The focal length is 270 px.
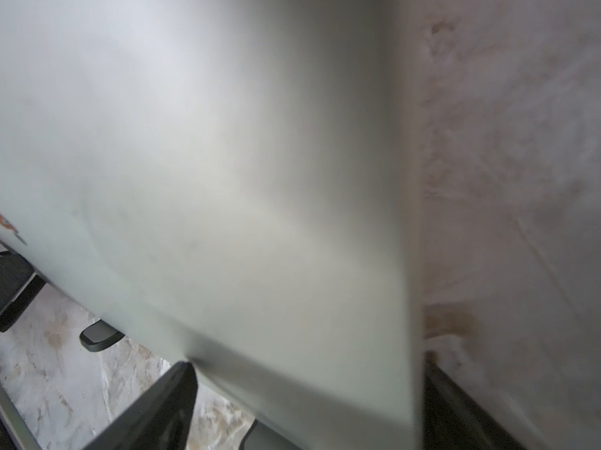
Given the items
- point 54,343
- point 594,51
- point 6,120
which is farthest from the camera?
point 54,343

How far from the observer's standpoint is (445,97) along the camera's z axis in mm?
101

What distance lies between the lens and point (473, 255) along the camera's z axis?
94mm

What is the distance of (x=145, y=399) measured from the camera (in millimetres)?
74

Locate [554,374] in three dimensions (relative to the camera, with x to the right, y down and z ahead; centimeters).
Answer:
(7.8, 4.3, 8.1)

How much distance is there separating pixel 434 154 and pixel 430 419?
8.4 centimetres

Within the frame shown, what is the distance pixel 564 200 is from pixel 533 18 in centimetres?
5.8

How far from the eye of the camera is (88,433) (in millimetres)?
225

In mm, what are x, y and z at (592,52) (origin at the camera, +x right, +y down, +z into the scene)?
(90, -50, 80)

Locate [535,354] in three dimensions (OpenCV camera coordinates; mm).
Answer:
(74, 38, 84)

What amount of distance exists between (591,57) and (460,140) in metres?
0.04

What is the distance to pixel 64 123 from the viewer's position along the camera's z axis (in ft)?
0.16

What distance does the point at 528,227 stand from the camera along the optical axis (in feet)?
0.28

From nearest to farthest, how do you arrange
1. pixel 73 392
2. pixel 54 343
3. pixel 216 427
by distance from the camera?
pixel 216 427 → pixel 73 392 → pixel 54 343

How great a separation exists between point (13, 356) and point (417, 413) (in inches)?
18.11

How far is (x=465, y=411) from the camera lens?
6.9 cm

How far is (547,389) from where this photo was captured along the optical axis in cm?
8.2

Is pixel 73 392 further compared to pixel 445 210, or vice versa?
pixel 73 392

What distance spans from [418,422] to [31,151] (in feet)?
0.37

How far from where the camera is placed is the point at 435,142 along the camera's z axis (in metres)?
0.10

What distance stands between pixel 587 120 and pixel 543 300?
0.174 feet

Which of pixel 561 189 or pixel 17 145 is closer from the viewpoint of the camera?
pixel 17 145
